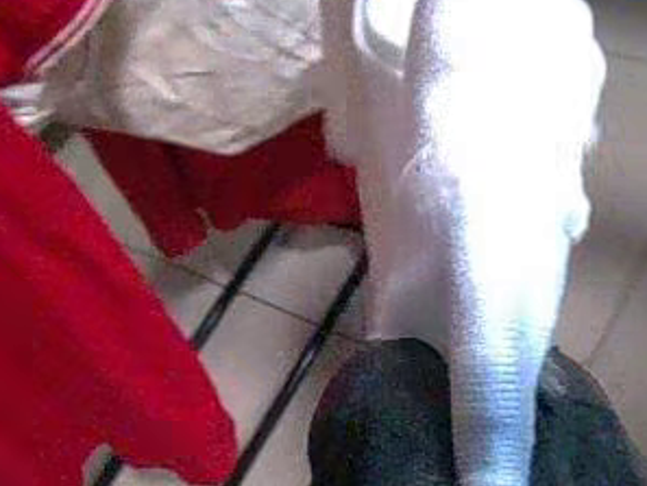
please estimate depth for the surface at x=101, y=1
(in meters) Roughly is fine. about 0.46 m
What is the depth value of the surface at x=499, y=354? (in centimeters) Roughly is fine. about 7 cm
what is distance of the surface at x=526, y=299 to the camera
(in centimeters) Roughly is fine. about 7 cm
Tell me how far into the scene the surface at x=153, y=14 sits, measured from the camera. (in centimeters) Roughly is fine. about 63 cm
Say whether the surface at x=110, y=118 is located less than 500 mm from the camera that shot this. no
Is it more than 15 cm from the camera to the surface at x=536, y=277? no
